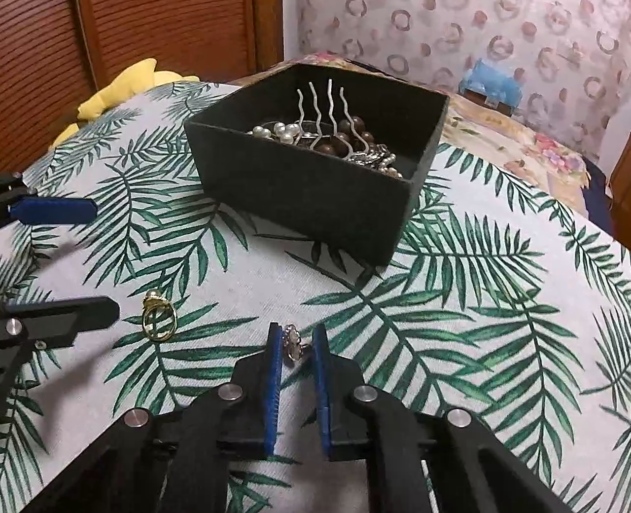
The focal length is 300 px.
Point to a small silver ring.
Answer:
(293, 346)

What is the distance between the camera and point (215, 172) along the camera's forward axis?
168 mm

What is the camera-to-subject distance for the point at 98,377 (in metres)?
0.113

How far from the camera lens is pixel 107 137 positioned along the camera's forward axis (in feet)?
0.874

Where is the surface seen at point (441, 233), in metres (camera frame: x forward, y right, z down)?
(0.176, 0.078, -0.014)

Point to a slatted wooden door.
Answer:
(52, 25)

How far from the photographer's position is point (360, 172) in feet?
0.395

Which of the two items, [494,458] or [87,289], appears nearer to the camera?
[494,458]

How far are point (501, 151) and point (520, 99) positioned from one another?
988mm

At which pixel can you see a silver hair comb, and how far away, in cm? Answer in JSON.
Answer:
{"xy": [318, 119], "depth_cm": 19.2}

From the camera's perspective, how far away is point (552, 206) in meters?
0.201

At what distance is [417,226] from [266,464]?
152 millimetres

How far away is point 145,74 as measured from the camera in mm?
514

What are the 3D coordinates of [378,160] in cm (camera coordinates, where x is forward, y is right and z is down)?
(17.5, 3.8, -5.8)

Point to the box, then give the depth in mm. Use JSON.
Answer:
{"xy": [298, 193], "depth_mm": 147}

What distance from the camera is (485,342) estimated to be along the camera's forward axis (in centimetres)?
13.1

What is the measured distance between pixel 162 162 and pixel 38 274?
13.7 cm

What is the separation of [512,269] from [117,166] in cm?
31.9

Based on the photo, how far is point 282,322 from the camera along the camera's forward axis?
0.138 metres

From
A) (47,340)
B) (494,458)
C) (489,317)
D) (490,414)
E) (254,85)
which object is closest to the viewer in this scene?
(494,458)

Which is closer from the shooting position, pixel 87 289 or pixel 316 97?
pixel 87 289
